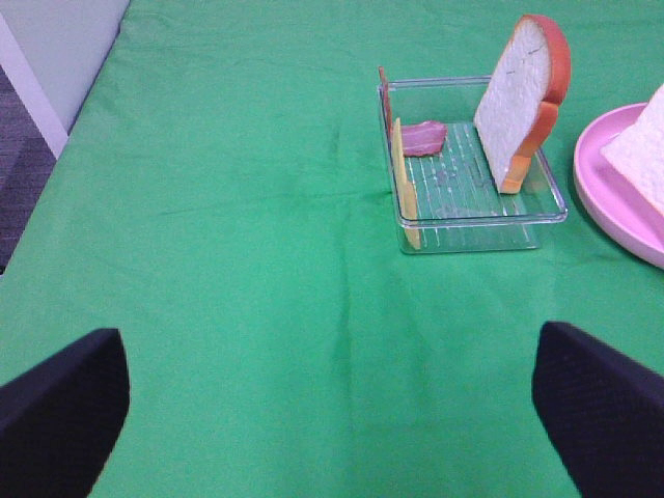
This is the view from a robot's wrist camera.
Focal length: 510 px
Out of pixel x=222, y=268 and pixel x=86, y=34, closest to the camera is pixel x=222, y=268.
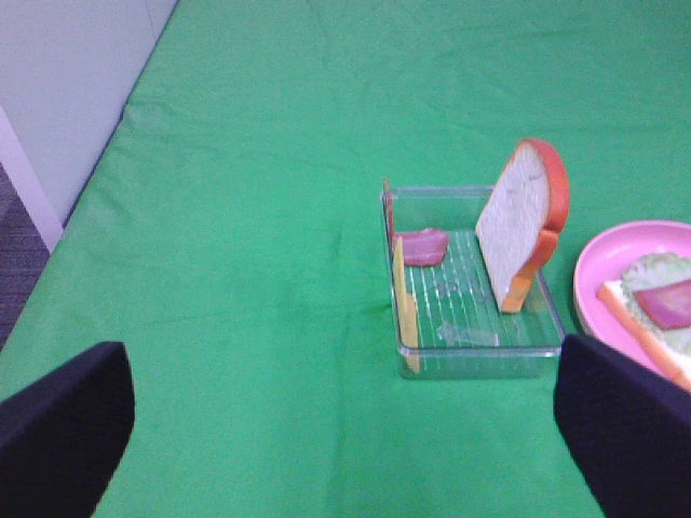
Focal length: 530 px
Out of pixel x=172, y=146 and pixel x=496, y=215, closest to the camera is pixel x=496, y=215.
